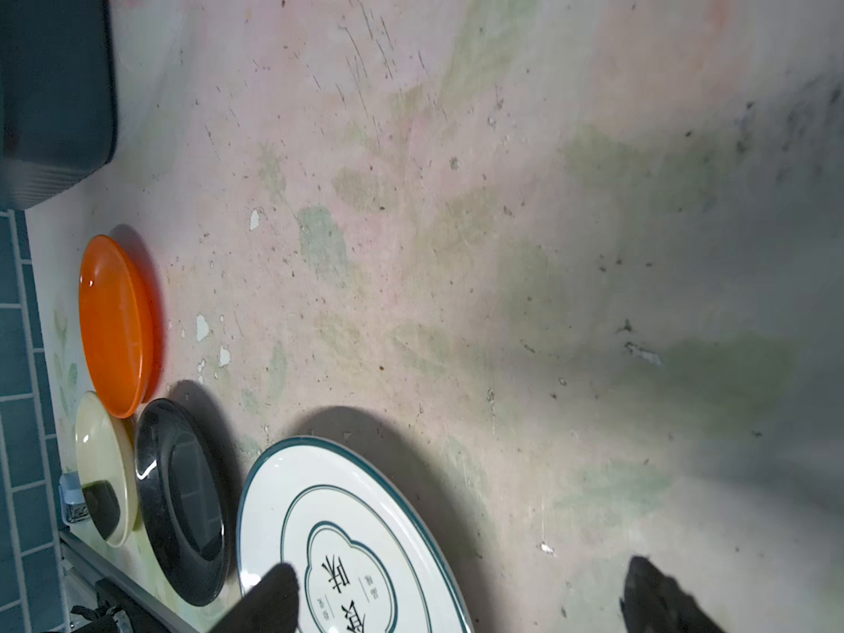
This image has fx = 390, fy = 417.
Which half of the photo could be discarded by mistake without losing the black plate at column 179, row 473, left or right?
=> Right
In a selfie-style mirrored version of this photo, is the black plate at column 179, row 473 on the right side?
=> Yes
